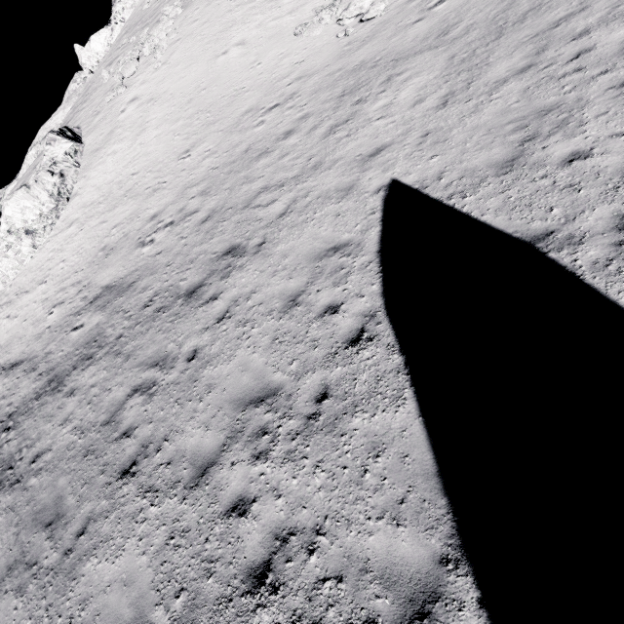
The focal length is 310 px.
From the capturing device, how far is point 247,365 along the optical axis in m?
7.18

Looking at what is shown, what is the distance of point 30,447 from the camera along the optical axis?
374 inches

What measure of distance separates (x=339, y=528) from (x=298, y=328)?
3.90 m

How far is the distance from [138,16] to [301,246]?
3733 cm

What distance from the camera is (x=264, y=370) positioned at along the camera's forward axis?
6867mm

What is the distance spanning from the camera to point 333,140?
1148 centimetres

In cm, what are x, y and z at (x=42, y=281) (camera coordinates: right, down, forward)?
(-1540, -175, 1783)

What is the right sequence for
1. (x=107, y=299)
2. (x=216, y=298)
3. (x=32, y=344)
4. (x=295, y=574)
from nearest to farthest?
1. (x=295, y=574)
2. (x=216, y=298)
3. (x=107, y=299)
4. (x=32, y=344)

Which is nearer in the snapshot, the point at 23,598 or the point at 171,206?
the point at 23,598

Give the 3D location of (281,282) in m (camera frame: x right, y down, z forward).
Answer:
(-0.83, -0.80, 8.39)

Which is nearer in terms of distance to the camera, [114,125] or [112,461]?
[112,461]

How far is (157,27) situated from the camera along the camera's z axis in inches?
947

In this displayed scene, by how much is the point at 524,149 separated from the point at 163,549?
10.9 metres

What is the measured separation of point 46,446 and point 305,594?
361 inches

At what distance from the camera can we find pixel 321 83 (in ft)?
46.6

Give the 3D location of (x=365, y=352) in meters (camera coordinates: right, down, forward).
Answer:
(1.02, 0.78, 6.01)

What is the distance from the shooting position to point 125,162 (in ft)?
64.6

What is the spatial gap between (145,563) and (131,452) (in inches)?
97.3

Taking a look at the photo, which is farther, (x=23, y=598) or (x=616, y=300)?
(x=23, y=598)

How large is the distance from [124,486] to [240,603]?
3.80m

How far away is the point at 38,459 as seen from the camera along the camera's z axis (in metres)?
8.96

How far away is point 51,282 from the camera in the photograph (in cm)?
1712

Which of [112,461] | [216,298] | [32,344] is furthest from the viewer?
[32,344]
